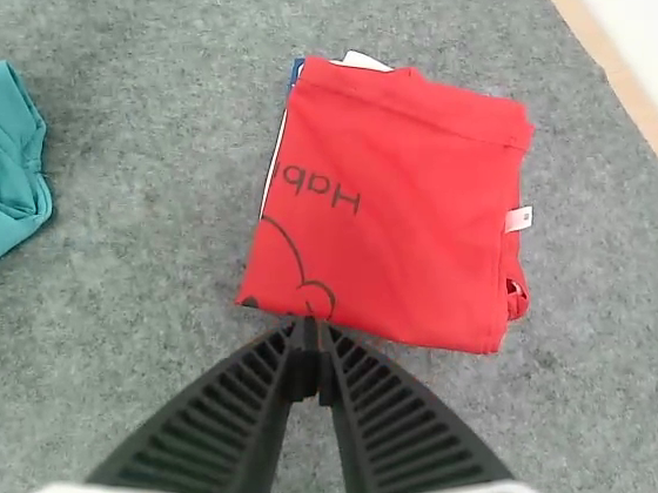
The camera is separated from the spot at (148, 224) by 32.1 centimeters.
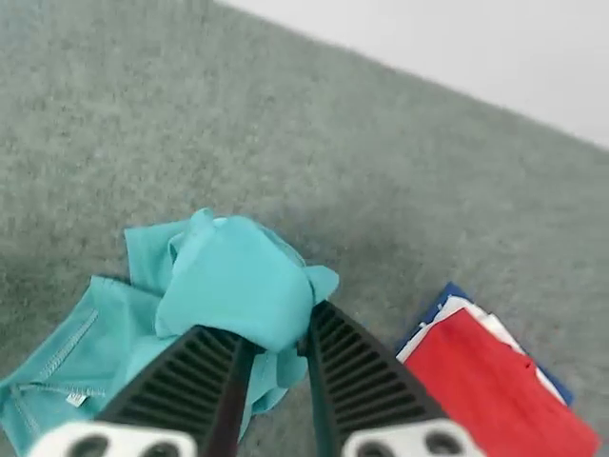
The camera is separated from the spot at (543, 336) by 43.0 centimeters.
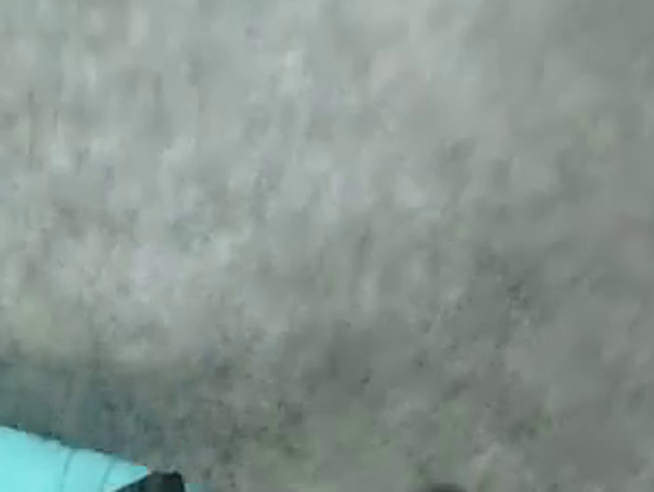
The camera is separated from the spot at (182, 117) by 18.8 centimeters.
